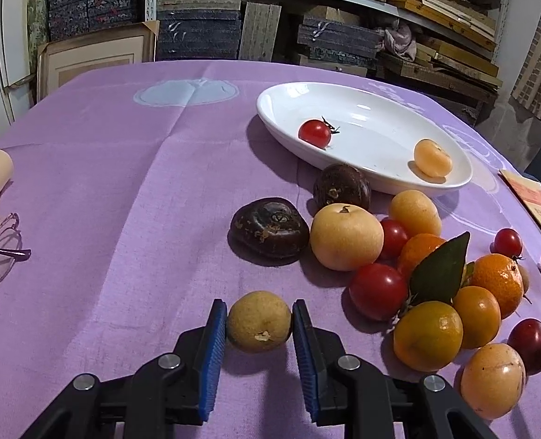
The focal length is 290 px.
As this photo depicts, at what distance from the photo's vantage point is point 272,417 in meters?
0.106

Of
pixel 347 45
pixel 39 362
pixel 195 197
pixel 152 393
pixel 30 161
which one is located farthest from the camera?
pixel 347 45

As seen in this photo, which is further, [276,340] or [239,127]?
[239,127]

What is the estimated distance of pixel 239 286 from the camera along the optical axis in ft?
0.519

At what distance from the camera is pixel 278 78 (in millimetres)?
518

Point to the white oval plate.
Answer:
(275, 116)

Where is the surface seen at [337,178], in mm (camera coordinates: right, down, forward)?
(47, -29, 196)

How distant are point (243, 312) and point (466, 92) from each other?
171.9cm

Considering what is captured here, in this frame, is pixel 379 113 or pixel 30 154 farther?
pixel 379 113

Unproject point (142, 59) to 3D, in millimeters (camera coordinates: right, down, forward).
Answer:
(-557, -725, 1044)

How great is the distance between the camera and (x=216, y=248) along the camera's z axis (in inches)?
6.98

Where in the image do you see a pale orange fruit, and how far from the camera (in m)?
(432, 158), 0.255 m

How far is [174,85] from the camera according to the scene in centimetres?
42.8

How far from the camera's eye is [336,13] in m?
1.115

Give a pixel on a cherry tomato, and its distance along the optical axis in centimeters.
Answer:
(315, 132), 25.8 centimeters

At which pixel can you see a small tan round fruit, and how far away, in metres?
[259,322], 0.107 metres

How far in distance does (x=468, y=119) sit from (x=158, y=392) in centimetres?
186.9

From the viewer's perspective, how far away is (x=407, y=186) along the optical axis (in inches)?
8.12

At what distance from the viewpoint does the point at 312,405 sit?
68mm

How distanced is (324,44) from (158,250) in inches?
53.66

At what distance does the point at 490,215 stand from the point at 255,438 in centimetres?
32.7
